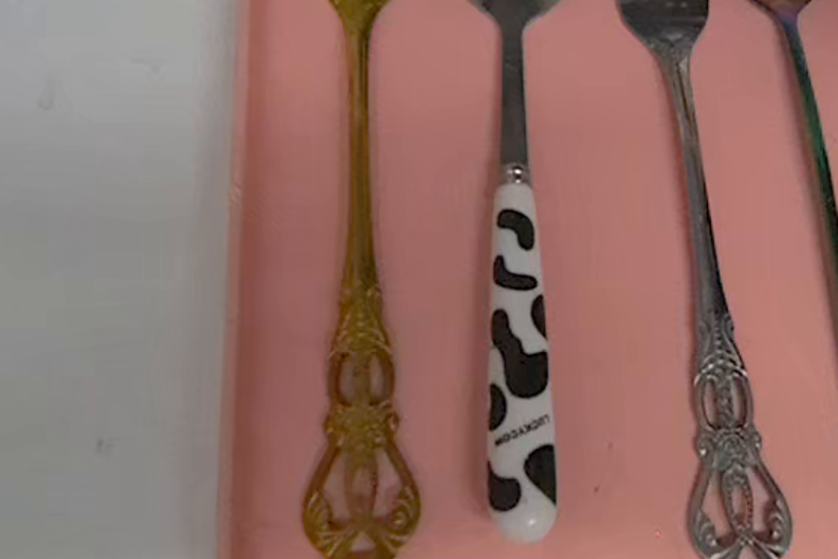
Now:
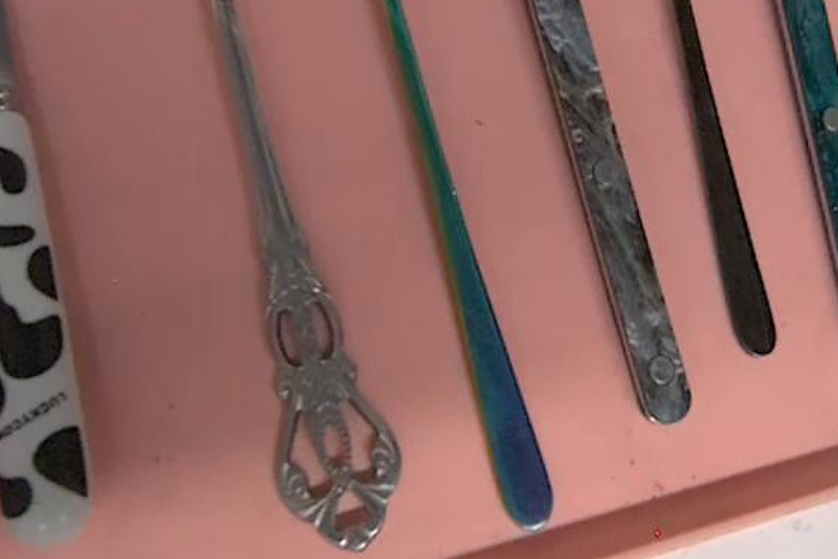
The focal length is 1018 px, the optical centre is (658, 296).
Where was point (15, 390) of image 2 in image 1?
[515, 406]
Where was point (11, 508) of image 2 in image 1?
[499, 503]
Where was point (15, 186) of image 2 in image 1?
[527, 243]
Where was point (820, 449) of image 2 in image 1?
out of view
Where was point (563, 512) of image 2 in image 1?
out of view
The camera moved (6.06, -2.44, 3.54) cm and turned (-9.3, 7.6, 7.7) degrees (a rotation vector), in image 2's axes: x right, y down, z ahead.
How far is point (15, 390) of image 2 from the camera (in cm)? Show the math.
Match in image 1: (515, 406)
Lens distortion: small
Corrected for the turn = (515, 406) rotated by (9.3, -7.6, -7.7) degrees = (381, 269)
Disparity in x = 381 - 15 = 366 px
Pixels from centre = 381 - 658 = -277 px
Depth = (focal length × move right - pixels from centre × move ahead) / disparity = (1018 × 6.06 - (-277) × 3.54) / 366 = (6169.08 - (-980.58)) / 366 = 7149.66 / 366 = 19.5 cm
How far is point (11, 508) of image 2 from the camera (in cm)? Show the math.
Match in image 1: (499, 503)
Lens distortion: small, but non-square pixels can throw off triangulation
Depth ≈ 19.1 cm
